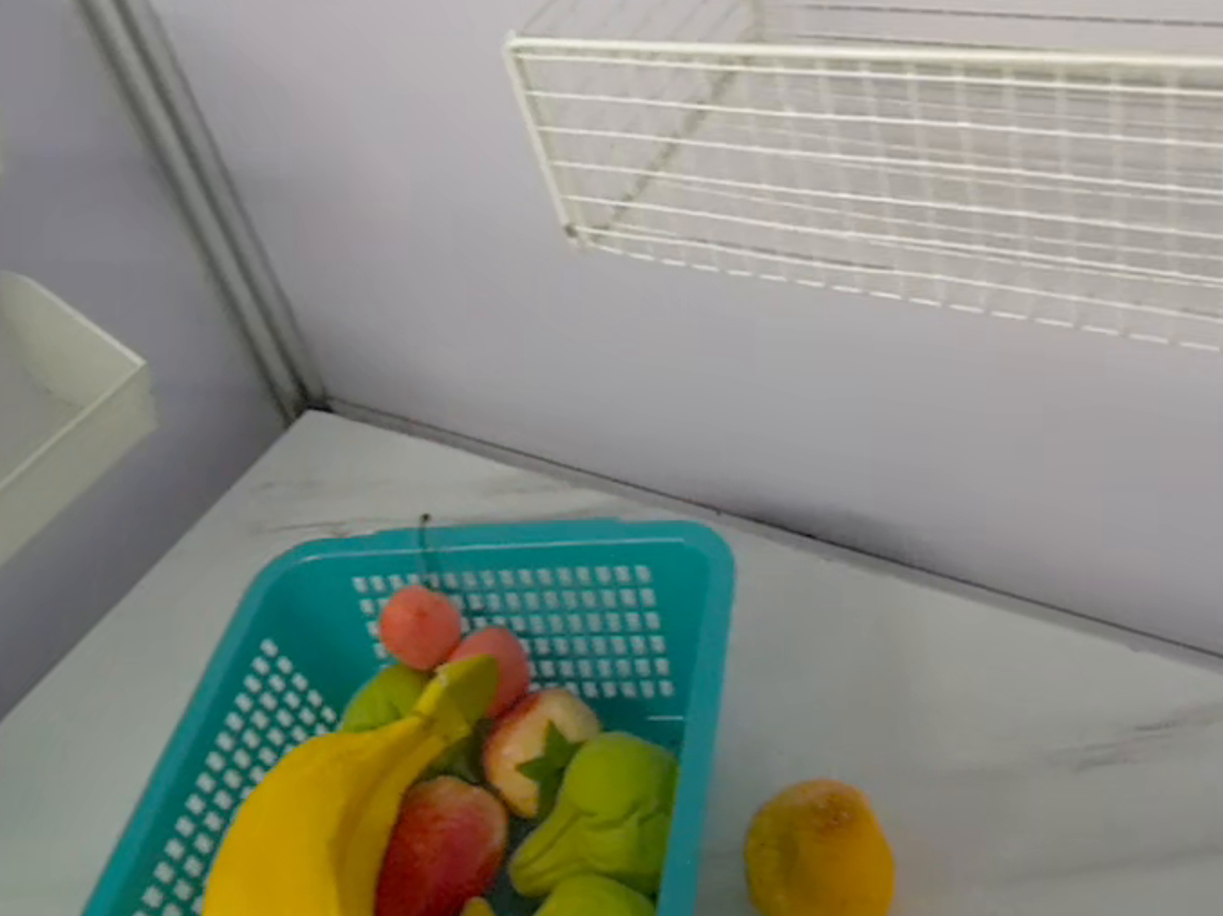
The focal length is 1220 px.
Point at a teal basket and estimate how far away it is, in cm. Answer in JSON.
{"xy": [607, 598], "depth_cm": 62.6}
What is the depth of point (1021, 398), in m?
0.60
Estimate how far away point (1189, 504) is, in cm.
58.2
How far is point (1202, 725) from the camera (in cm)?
58.0
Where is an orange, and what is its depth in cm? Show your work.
Location: (812, 839)
Endpoints: (755, 903), (885, 838)
Span in pixels = sqrt((885 - 755)**2 + (903 - 838)**2) = 145 px
Actual span ~ 6.2 cm
Depth = focal length * actual span / span in pixels = 1220 * 6.2 / 145 = 52.2 cm
